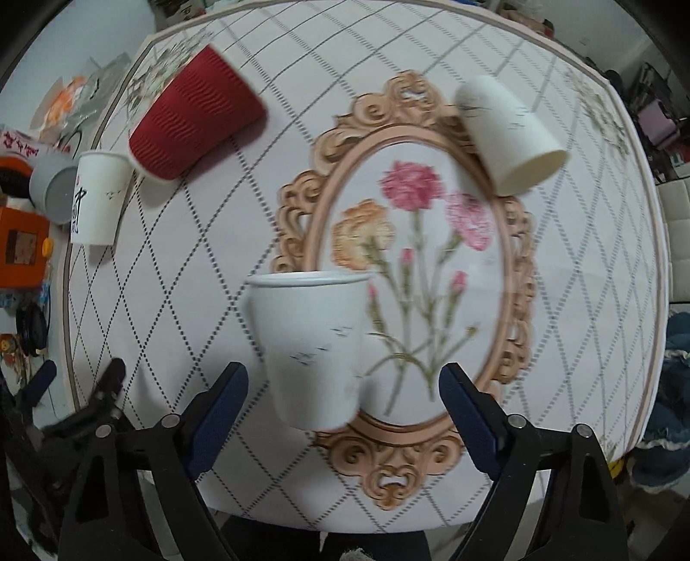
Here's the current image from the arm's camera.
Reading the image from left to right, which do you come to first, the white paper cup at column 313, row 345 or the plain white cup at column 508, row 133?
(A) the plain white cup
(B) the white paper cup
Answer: (B) the white paper cup
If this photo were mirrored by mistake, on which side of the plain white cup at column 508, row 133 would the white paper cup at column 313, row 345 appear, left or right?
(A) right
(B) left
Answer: (A) right
